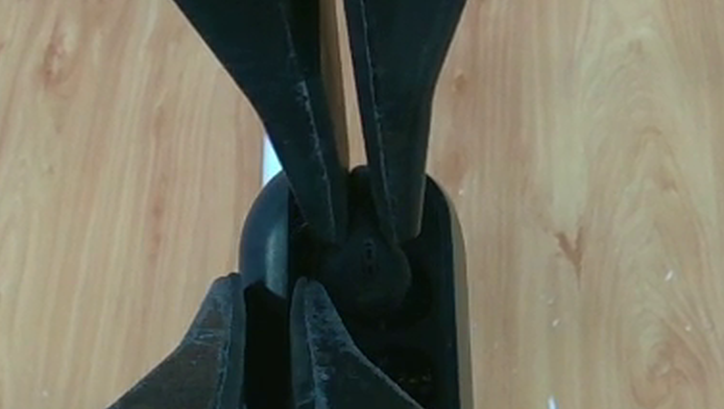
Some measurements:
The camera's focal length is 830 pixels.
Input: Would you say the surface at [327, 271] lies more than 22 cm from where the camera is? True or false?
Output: False
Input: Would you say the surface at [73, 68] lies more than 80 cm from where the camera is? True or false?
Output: False
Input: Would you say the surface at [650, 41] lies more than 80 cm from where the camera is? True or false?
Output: False
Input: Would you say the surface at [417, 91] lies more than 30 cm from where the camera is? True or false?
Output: False
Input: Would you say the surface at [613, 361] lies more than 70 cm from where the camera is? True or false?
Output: False
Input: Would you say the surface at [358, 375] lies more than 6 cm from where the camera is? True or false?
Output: True
